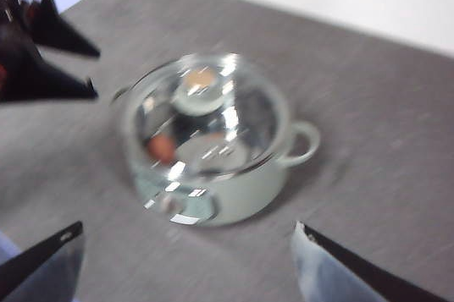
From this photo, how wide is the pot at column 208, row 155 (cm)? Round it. 24cm.
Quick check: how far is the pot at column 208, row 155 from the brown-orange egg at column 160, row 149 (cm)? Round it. 8cm.
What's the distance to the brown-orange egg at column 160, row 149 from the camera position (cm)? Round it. 61cm.
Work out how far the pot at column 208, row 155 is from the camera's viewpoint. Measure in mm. 621mm.
